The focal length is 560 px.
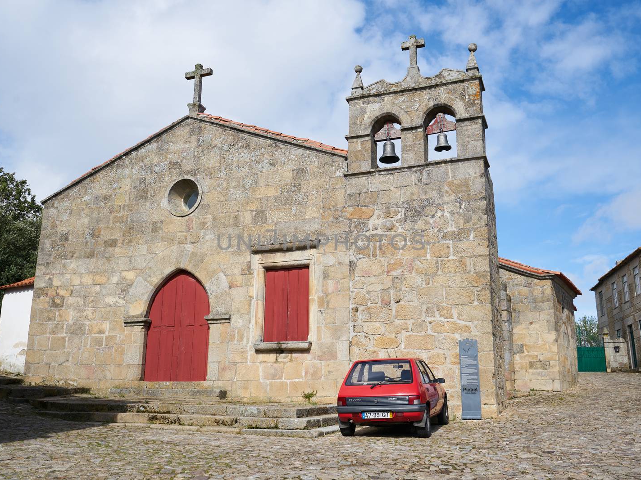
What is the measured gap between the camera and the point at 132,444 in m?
7.02

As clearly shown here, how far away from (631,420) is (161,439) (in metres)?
7.62

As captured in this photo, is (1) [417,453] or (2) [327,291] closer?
(1) [417,453]

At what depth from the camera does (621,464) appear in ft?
19.0

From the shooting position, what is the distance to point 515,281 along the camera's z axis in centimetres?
1500

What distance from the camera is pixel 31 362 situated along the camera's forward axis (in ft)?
43.7

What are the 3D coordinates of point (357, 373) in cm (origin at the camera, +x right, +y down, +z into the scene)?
(57, 205, 862)

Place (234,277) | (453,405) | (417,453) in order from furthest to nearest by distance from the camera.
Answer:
(234,277), (453,405), (417,453)

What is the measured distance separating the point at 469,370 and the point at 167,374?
642 cm

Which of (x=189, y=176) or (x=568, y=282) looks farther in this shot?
(x=568, y=282)

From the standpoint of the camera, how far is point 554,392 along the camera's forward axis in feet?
46.4

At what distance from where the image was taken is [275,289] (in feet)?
38.3

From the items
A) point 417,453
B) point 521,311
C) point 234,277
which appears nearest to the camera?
point 417,453

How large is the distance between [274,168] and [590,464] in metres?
8.40

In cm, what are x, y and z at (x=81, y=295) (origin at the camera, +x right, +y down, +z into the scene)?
(-563, 130, 1325)

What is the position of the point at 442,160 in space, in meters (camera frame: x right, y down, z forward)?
(2.34, -1.52, 10.82)

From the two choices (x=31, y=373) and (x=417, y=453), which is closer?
(x=417, y=453)

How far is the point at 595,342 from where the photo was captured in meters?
74.3

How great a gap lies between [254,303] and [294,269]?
107 cm

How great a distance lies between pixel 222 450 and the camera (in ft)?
21.4

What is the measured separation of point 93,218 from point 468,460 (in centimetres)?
1084

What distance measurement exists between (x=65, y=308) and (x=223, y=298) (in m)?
4.22

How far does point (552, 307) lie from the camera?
14.3m
